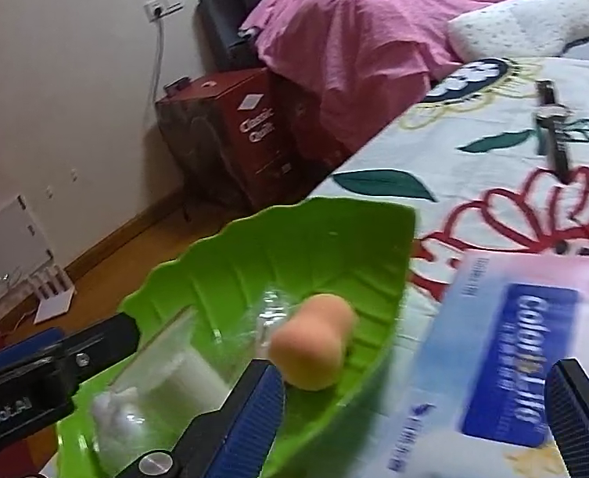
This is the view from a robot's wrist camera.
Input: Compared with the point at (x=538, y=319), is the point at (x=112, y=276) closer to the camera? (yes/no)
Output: No
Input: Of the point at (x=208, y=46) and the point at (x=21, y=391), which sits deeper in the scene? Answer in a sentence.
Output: That would be the point at (x=208, y=46).
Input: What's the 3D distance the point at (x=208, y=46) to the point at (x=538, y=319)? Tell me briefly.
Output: Looks like 225.1cm.
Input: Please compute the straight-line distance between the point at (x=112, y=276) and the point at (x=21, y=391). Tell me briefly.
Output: Around 199.4cm.
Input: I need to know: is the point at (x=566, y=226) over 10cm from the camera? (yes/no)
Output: Yes
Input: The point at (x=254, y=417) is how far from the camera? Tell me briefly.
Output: 10.3cm or so.
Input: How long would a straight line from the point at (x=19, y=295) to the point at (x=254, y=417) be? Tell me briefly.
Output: Estimated: 230.9cm.
